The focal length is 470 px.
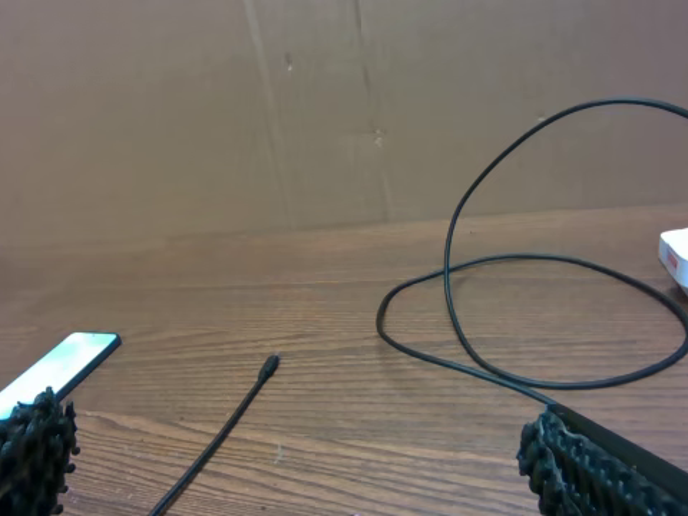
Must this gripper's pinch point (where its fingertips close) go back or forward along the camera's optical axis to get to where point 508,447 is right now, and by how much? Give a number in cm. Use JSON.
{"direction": "forward", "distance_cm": 20.2}

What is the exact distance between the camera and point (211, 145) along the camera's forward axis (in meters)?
0.675

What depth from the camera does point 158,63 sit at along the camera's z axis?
25.18 inches

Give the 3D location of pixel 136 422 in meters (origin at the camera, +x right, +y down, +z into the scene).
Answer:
(-0.173, 0.137, 0.374)

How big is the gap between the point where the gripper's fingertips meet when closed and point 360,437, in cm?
24.7

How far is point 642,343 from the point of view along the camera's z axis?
1.176 feet

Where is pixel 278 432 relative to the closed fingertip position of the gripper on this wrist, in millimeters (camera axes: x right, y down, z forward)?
(-41, 94, 245)

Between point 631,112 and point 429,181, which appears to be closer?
point 631,112

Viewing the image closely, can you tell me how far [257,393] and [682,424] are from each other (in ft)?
0.952

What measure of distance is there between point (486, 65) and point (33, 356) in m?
0.613

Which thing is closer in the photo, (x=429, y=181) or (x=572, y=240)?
(x=572, y=240)

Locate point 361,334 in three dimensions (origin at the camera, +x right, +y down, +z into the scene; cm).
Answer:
(1.6, 7.0, 42.9)

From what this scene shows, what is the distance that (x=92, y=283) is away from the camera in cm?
65.6

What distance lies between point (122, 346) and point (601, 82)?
0.591 meters

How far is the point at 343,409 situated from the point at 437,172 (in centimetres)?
36.2

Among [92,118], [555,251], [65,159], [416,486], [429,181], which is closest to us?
[416,486]

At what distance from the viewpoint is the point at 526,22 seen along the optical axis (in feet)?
1.678

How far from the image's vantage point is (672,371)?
1.084 feet

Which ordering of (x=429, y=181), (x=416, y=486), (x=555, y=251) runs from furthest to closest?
(x=429, y=181), (x=555, y=251), (x=416, y=486)

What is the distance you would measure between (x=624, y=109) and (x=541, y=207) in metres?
0.135

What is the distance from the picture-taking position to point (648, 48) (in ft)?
1.620

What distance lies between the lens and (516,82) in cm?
53.9

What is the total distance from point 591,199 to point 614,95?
120 mm

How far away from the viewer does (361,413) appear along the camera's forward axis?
1.128ft

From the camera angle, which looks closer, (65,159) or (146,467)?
(146,467)

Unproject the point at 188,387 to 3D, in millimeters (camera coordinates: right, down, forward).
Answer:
(-138, 115, 403)

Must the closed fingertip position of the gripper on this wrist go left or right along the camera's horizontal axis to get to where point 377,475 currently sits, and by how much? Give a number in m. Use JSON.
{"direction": "right", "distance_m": 0.028}
